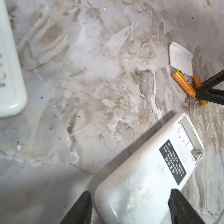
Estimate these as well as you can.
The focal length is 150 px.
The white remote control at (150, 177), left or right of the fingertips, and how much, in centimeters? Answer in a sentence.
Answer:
Taken left-right from the claw, the white remote control at (150, 177) is located 1.8 centimetres right.
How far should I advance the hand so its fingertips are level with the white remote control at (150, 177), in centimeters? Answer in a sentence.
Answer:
Along the tool axis, the white remote control at (150, 177) sits beyond the tool tip by 2.9 centimetres.
